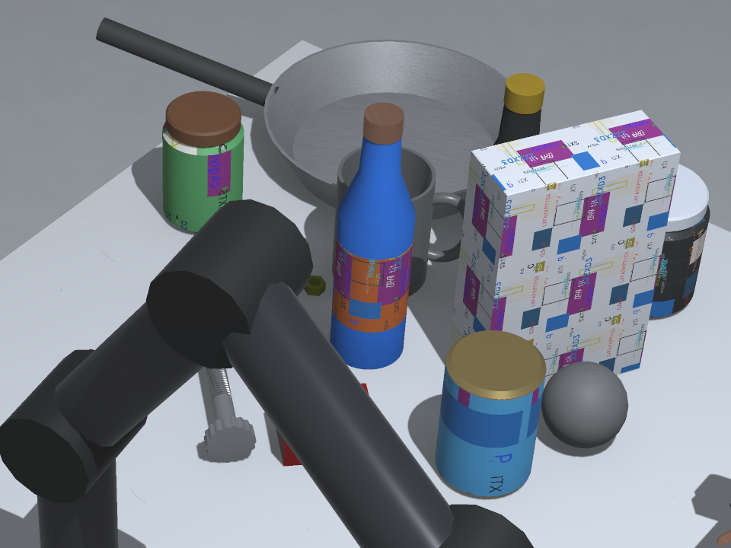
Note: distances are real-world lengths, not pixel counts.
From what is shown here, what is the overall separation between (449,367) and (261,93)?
45.7 centimetres

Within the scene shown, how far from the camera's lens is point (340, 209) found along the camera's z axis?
5.324ft

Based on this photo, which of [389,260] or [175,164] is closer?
[389,260]

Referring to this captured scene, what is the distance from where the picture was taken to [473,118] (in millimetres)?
1959

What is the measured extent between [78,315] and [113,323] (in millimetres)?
31

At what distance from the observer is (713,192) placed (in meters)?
3.303

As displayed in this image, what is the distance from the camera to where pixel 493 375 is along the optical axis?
60.53 inches

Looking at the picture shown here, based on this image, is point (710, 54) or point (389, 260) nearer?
point (389, 260)

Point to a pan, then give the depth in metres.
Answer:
(339, 95), 1.969 metres

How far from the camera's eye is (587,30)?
3.634 meters

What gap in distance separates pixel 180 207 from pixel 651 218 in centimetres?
41.9

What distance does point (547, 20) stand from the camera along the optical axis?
365.1cm

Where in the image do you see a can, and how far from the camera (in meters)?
(489, 412), 1.534 meters

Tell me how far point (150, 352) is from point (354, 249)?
1.335 ft

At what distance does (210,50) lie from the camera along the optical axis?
3.523 metres

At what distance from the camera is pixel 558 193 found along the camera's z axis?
5.065 feet

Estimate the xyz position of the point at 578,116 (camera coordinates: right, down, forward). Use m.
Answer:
(0.346, -0.255, 3.438)

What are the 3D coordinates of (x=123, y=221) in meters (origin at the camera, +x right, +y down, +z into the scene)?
(-0.208, -0.045, 1.822)
